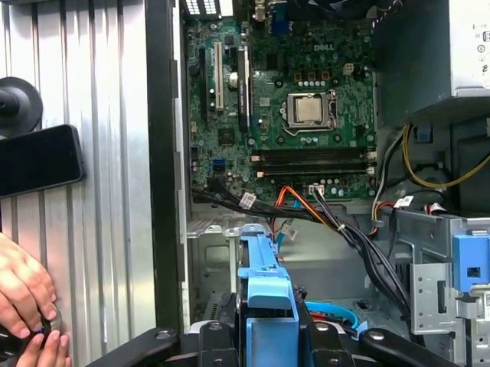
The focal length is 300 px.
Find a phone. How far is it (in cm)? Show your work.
Pixel: (40, 160)
Edges: (32, 132), (43, 188)
Size in pixels = √((43 − 32)² + (188 − 132)²) = 57 px
True size ≈ 7.7 cm
Distance from the camera = focal length × true size ÷ size in pixels = 300 × 7.7 ÷ 57 = 40.5 cm
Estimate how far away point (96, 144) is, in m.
0.416
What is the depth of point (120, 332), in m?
0.418
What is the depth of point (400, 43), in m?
0.344
